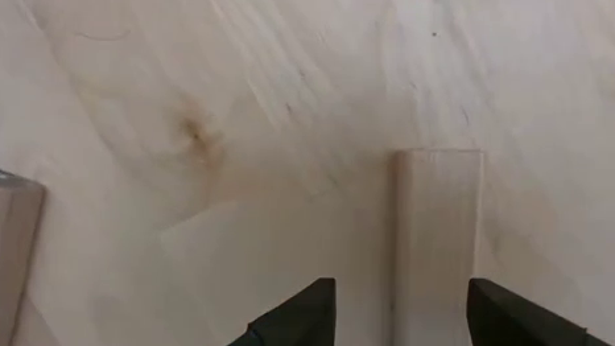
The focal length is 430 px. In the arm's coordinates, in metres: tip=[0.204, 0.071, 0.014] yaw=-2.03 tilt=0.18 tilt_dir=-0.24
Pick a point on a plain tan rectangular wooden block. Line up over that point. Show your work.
Plain tan rectangular wooden block: at (437, 174)
Going straight down, the gripper lands at: (403, 266)
Offset right in the image ≈ 0.010 m
Offset up in the image ≈ 0.027 m
Image right, in the arm's axes = (cos(yaw), sin(yaw)) = (cos(-2.03), sin(-2.03)) = (-0.443, -0.896)
Image up, in the arm's axes = (-sin(yaw), cos(yaw)) = (0.896, -0.443)
Move = offset right × image right + offset up × image up = 0.010 × (-0.443, -0.896) + 0.027 × (0.896, -0.443) = (0.020, -0.021) m
New position = tip + move = (0.204, 0.071) + (0.020, -0.021) = (0.224, 0.050) m
Distance to move = √(0.020² + (-0.021)²) = 0.029 m
Lined up before moving (within 0.02 m)? 0.029 ≥ 0.02, so no
